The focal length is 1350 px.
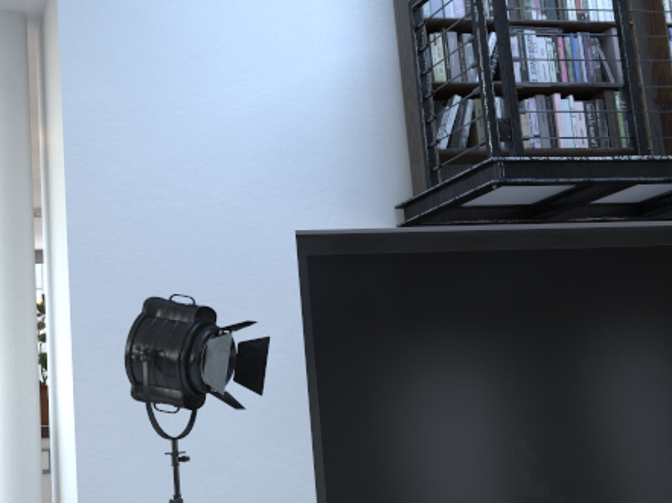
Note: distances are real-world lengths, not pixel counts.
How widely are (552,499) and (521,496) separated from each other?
0.48 ft

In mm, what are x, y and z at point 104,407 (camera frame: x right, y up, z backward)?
(-920, -618, -5371)

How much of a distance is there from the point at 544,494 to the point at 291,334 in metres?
1.35

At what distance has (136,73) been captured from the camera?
563 cm

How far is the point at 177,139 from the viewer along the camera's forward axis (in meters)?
5.65

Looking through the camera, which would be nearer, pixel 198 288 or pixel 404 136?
pixel 198 288

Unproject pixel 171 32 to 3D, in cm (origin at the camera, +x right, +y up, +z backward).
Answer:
(-70, 94, -571)

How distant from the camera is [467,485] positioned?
5962mm

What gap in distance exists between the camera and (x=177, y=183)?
562cm

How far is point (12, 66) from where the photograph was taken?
5881mm

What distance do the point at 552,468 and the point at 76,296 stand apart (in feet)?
7.33

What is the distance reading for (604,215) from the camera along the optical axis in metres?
6.21

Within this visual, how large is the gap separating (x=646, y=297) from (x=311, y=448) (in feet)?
5.96

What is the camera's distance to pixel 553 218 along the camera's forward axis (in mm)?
6087

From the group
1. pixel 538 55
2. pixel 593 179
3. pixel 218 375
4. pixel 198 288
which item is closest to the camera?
pixel 218 375

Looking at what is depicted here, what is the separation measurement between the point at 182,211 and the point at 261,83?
26.8 inches

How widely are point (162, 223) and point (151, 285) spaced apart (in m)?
0.26

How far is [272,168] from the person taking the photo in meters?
5.77

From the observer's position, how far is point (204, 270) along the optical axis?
560cm

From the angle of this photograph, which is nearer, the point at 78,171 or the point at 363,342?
the point at 78,171

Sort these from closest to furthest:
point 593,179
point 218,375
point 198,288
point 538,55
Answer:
point 218,375
point 593,179
point 198,288
point 538,55

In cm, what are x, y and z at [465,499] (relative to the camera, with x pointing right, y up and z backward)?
(55, -105, -595)

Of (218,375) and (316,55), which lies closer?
(218,375)
